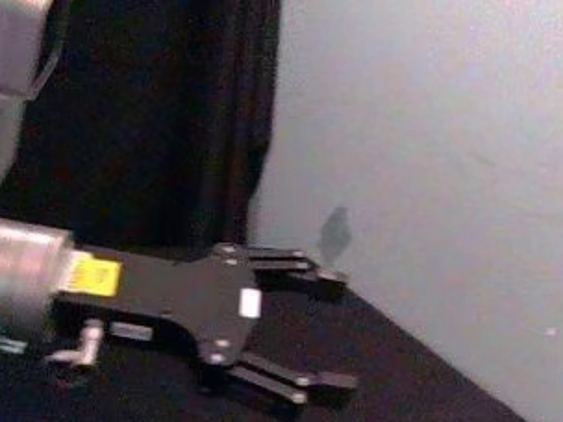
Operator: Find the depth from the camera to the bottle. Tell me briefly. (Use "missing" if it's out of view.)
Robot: missing
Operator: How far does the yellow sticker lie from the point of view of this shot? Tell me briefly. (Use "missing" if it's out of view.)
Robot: 0.360m.
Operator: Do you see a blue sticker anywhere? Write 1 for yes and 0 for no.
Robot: 0
